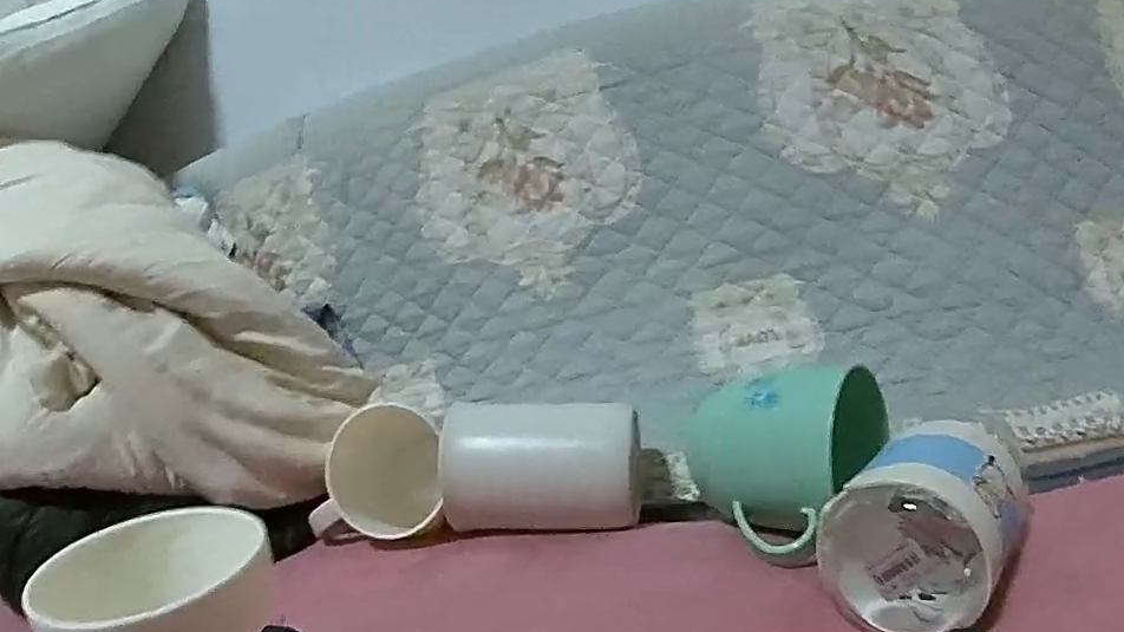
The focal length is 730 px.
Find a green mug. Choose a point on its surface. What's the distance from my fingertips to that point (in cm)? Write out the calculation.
Where the fingertips would meet: at (629, 622), depth ≈ 12.9 cm
Green mug: at (777, 442), depth ≈ 35.5 cm
Forward = object depth − fingertip depth = 35.5 − 12.9 = 22.6 cm
Right of the fingertips ≈ 7.5 cm
Down from the fingertips ≈ -2.7 cm
Total distance = √(forward² + right² + down²) = √(22.6² + 7.5² + (-2.7)²) = 24.0 cm
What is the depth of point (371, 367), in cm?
60.1
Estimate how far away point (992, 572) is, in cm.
26.4
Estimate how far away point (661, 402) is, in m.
0.51
